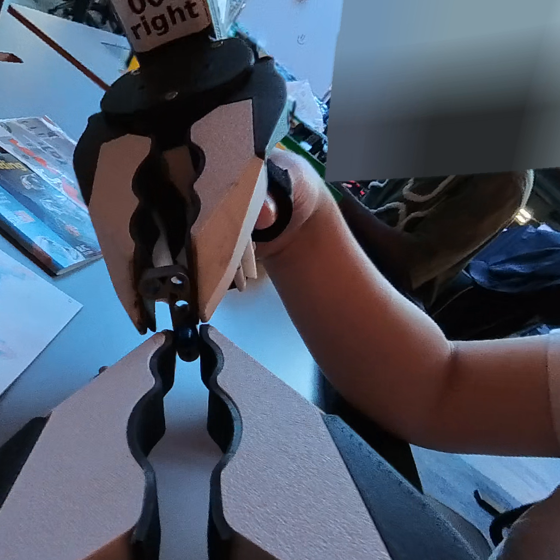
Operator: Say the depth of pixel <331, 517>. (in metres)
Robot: 0.070
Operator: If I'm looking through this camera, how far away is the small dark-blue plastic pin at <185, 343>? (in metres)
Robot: 0.131
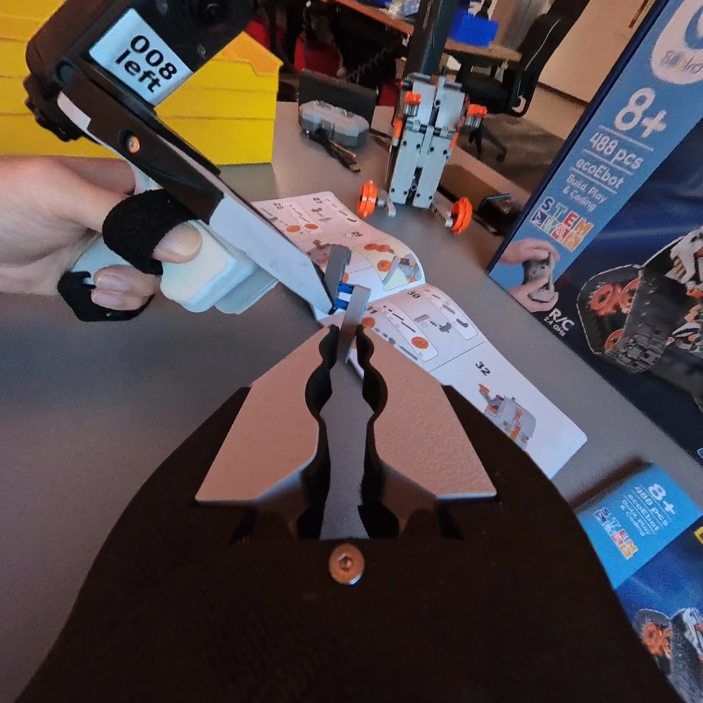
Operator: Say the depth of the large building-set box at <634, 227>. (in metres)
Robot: 0.216
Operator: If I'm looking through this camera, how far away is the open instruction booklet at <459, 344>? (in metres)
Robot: 0.253
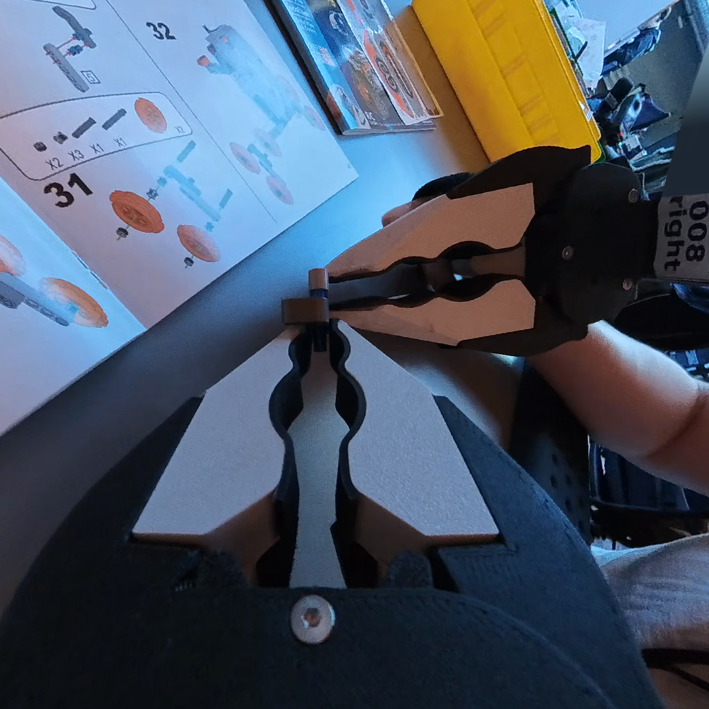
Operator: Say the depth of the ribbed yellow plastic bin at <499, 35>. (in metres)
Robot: 0.433
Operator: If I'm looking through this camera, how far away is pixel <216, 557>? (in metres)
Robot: 0.058
